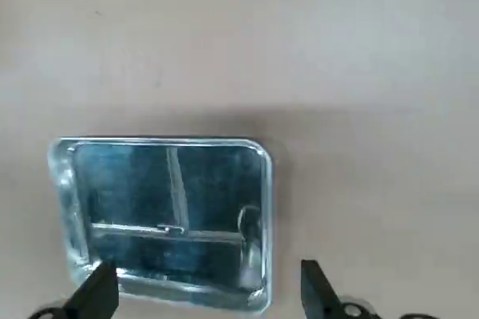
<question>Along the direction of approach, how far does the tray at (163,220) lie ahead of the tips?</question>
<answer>~21.8 cm</answer>
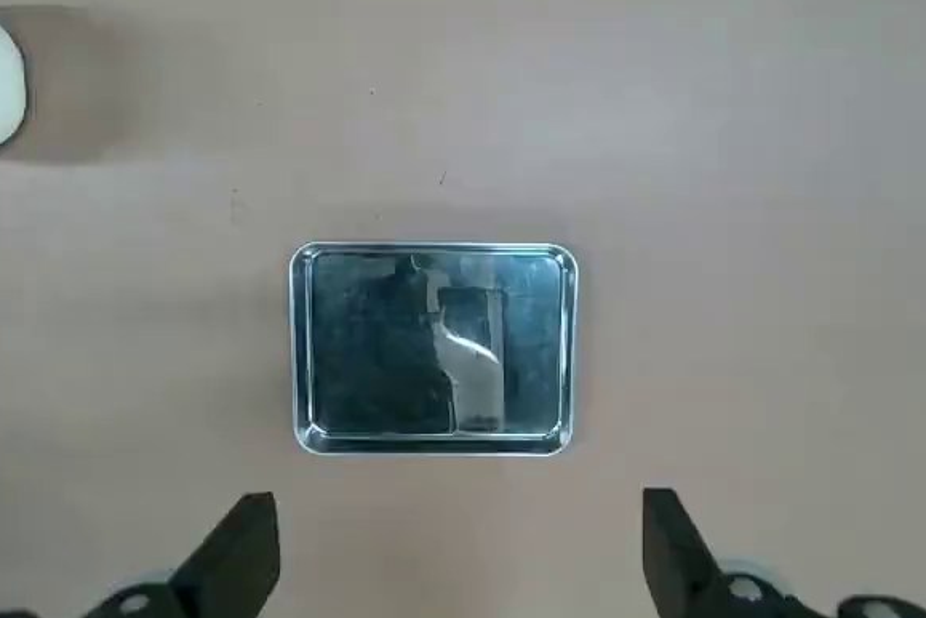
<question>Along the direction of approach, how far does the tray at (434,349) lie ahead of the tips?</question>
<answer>~42.9 cm</answer>
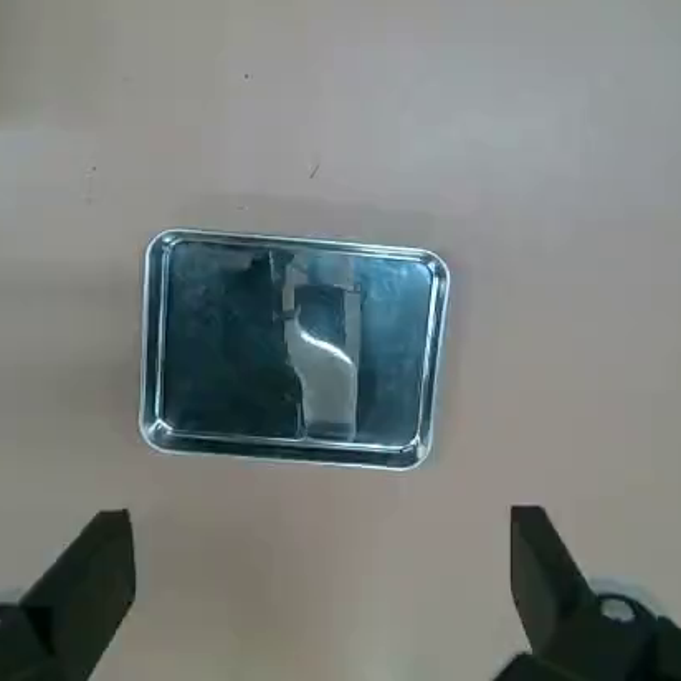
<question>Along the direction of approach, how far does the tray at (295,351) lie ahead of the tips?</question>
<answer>~42.0 cm</answer>
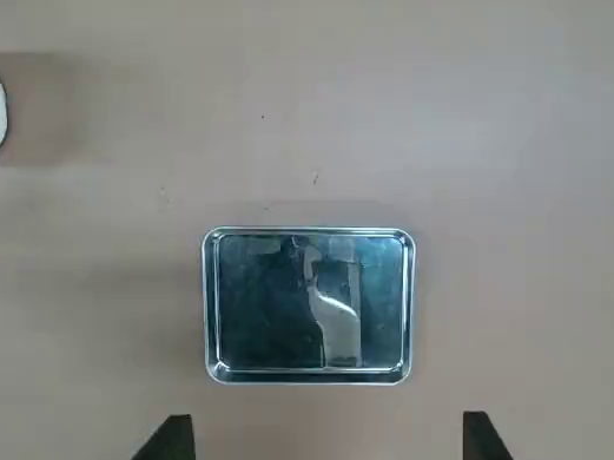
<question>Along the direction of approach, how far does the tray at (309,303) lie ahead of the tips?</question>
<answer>~42.9 cm</answer>
